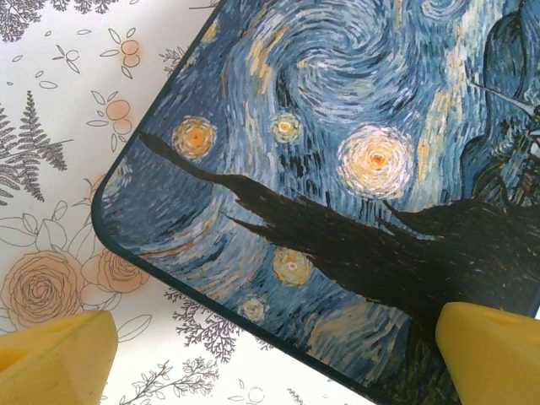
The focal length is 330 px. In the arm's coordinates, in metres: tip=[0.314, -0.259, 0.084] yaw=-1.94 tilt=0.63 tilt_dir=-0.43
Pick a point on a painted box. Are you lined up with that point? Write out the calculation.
Painted box: at (337, 169)
Going straight down, the gripper lands at: (279, 323)
Error right in the image ≈ 0.018 m
Error up in the image ≈ 0.045 m
Image right, in the arm's axes = (cos(yaw), sin(yaw)) = (cos(-1.94), sin(-1.94)) = (-0.361, -0.933)
Image up, in the arm's axes = (-sin(yaw), cos(yaw)) = (0.933, -0.361)
Move = error right × image right + error up × image up = 0.018 × (-0.361, -0.933) + 0.045 × (0.933, -0.361) = (0.035, -0.033) m
New position = tip + move = (0.314, -0.259) + (0.035, -0.033) = (0.349, -0.292) m
Distance to move = √(0.035² + (-0.033)²) = 0.048 m
Lined up (within 0.02 m)? 0.048 ≥ 0.02, so no
